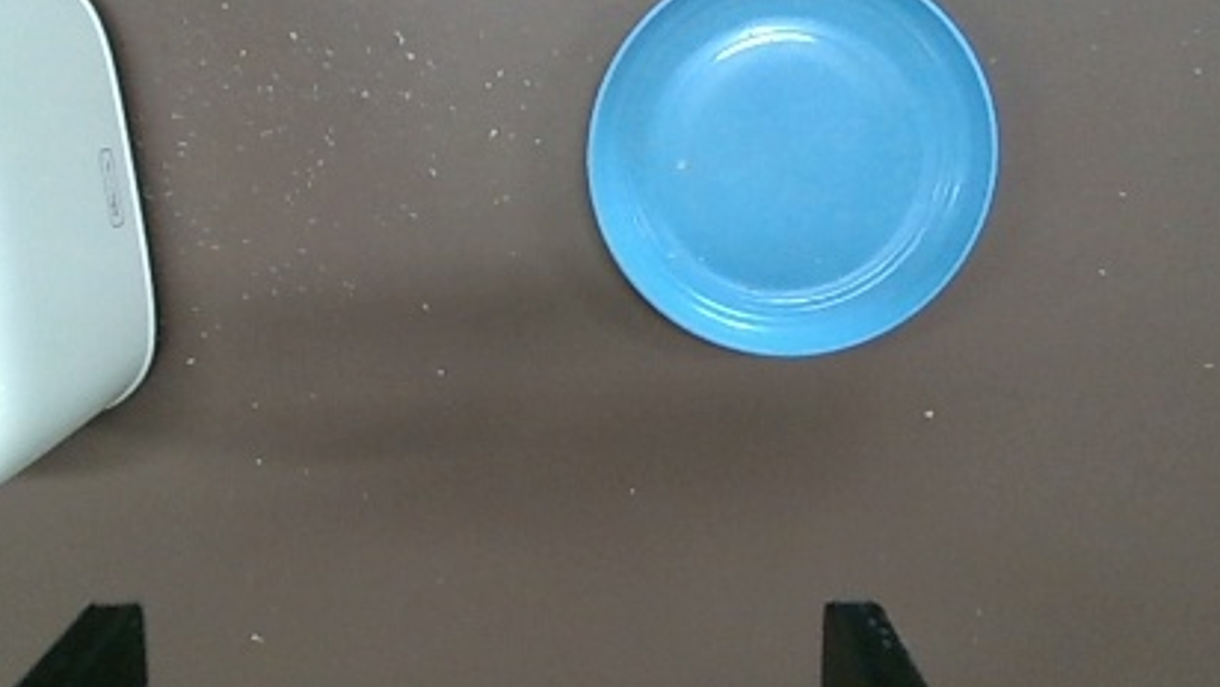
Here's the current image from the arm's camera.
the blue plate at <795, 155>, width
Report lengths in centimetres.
About 19.9 cm.

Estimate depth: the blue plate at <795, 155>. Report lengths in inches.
Somewhere near 22.6 in.

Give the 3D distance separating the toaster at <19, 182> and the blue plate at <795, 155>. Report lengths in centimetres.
Best guess: 35.3 cm.

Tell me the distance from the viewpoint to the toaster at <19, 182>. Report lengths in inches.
18.0 in.

